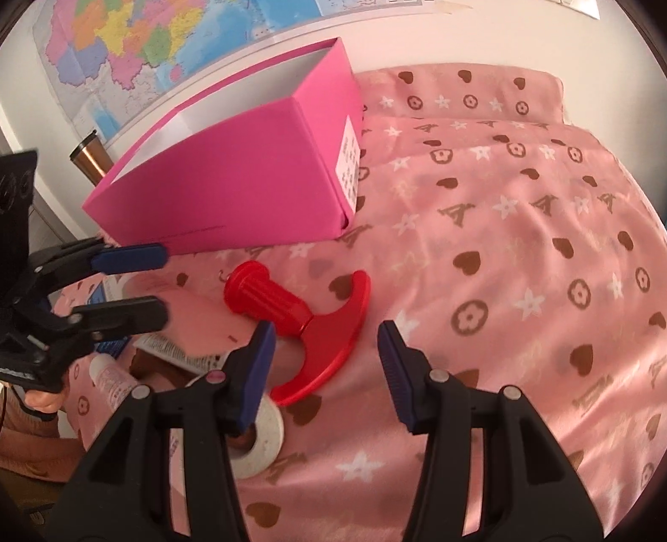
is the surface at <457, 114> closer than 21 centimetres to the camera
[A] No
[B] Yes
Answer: A
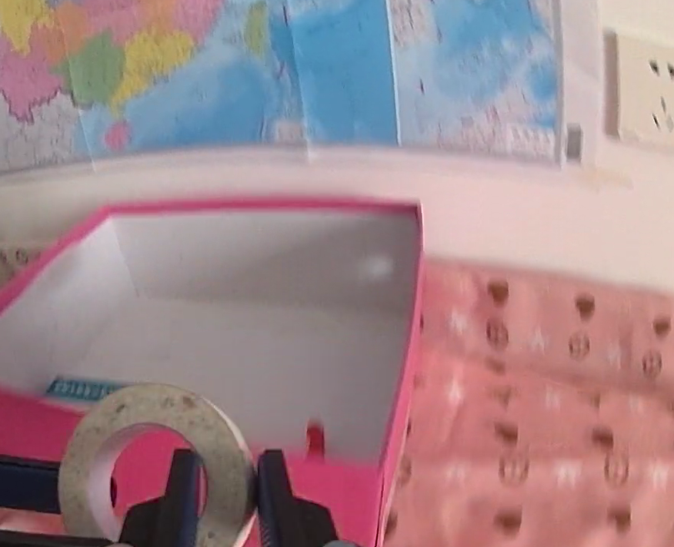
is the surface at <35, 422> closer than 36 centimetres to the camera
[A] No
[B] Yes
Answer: B
